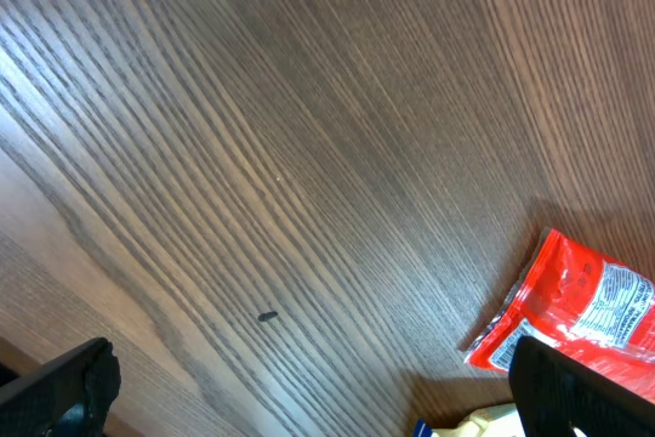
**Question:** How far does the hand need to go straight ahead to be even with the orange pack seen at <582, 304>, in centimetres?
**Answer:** 12.1 centimetres.

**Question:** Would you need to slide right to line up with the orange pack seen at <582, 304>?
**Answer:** Yes.

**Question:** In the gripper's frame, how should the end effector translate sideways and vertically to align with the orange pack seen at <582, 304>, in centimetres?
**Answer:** Right 16.4 centimetres and down 8.0 centimetres.

